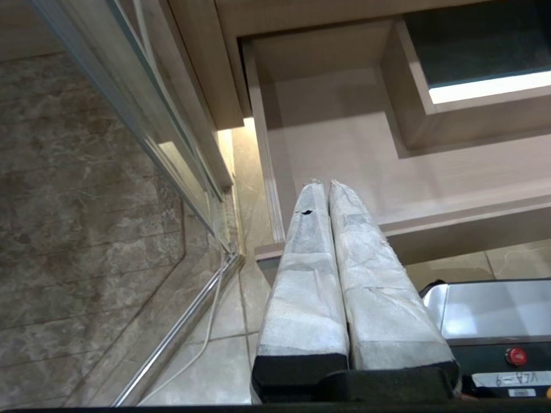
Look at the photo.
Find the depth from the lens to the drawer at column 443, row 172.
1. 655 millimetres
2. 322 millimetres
1.
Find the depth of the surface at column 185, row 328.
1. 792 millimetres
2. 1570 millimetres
1.
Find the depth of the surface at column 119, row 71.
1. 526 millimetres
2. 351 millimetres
2.
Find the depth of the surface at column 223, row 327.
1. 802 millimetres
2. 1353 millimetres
1.
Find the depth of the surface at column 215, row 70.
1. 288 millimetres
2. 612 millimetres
2.
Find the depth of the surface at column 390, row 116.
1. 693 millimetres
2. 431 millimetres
1.
